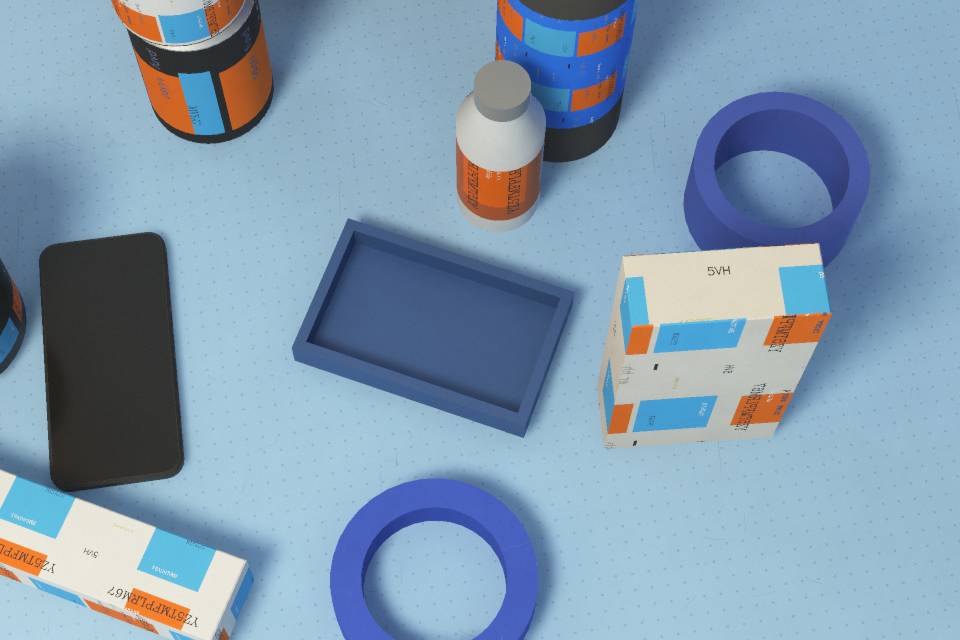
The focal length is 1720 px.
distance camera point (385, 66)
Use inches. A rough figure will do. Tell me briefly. 41 inches from the camera.
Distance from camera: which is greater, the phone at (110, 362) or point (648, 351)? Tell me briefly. That's the phone at (110, 362).
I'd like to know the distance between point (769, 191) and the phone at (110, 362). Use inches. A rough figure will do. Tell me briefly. The distance is about 15 inches.
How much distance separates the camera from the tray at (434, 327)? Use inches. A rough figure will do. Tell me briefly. Roughly 38 inches.
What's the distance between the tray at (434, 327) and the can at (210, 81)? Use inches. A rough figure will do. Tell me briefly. It's about 7 inches.
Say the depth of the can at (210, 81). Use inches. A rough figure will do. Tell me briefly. 38 inches from the camera.
